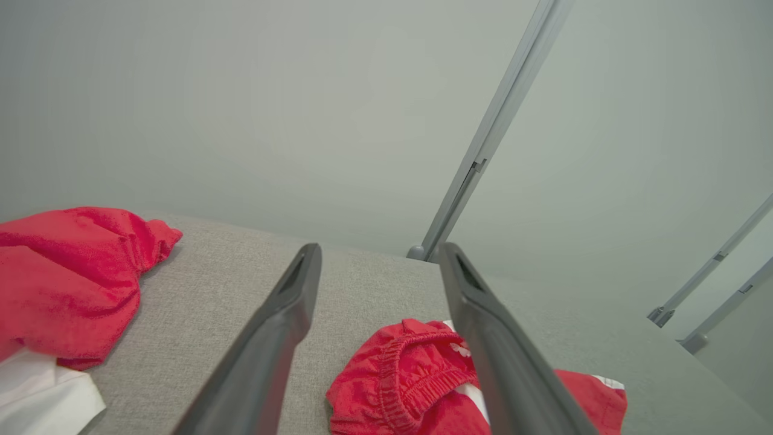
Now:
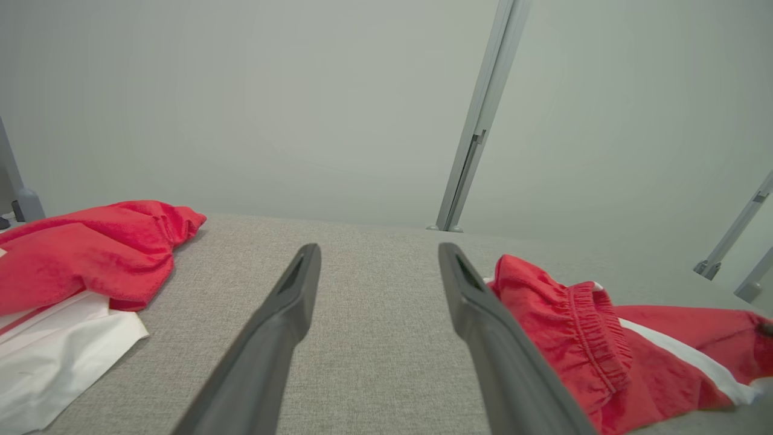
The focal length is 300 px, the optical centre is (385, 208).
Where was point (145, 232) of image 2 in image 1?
[108, 259]
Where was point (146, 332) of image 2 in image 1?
[102, 404]
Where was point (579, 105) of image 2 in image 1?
[579, 148]
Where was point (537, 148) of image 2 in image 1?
[532, 183]
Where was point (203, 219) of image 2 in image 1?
[178, 235]
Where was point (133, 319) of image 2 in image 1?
[87, 387]
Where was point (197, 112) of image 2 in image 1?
[182, 91]
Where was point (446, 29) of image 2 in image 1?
[467, 51]
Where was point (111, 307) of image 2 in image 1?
[59, 365]
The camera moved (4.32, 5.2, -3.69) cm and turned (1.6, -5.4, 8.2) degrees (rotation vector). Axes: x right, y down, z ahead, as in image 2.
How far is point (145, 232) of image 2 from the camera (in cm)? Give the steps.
Match in image 1: (108, 259)
Lens distortion: too large to triangulate
Depth: about 28.1 cm
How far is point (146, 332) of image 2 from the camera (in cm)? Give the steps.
Match in image 1: (102, 404)
Lens distortion: too large to triangulate
Depth: about 21.4 cm
